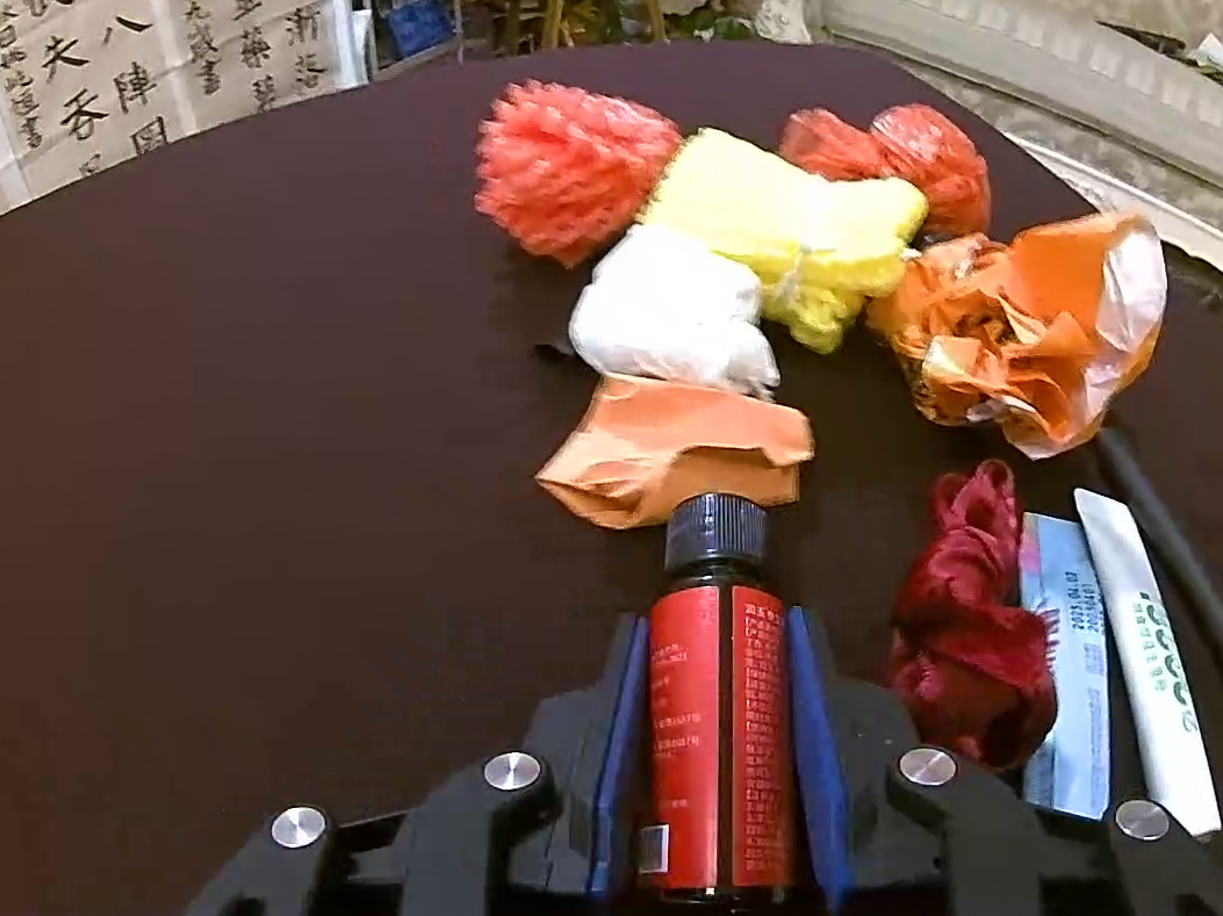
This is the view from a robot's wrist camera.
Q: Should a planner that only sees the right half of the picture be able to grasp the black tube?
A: Yes.
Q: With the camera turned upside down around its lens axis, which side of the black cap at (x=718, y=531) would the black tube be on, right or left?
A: Left.
